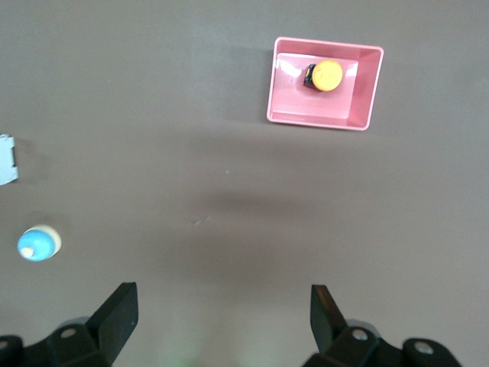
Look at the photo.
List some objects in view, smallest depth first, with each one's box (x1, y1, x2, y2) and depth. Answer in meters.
1. yellow and black bottle: [303, 59, 343, 92]; 0.386 m
2. pink plastic tray: [267, 37, 384, 130]; 0.473 m
3. light blue plastic object: [18, 226, 61, 261]; 0.514 m

